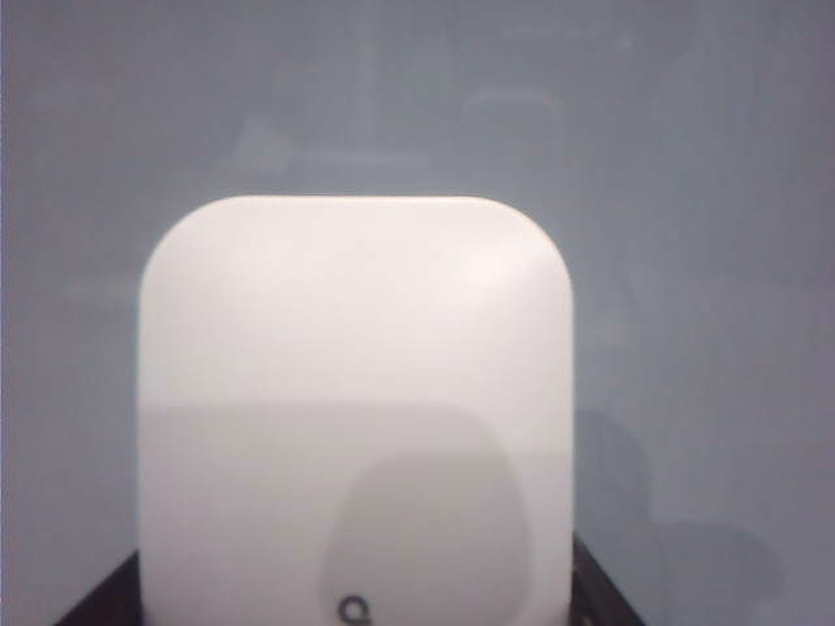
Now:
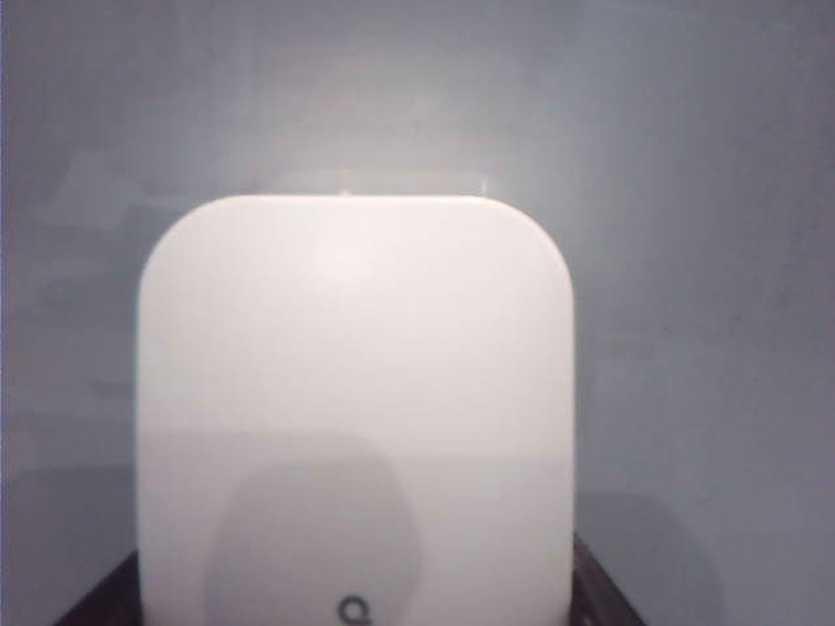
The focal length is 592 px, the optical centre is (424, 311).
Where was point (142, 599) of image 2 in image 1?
on the gripper
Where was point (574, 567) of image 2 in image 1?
on the gripper
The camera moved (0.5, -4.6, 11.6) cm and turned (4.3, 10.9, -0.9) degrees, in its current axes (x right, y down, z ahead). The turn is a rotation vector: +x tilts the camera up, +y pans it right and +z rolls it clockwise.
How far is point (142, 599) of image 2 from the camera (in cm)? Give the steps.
In image 1: it moves with the camera, so can't triangulate
Depth by eye ≈ 8.3 cm
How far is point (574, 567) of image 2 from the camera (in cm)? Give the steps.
In image 1: it moves with the camera, so can't triangulate
Depth by eye ≈ 9.4 cm
